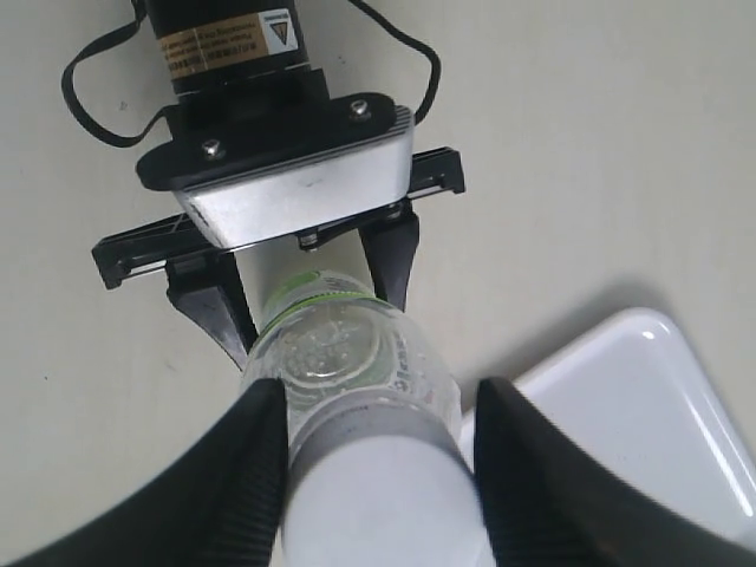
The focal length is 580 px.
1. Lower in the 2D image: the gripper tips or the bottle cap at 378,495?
the bottle cap at 378,495
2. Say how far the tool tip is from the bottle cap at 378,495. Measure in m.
0.02 m
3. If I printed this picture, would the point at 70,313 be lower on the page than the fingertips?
no
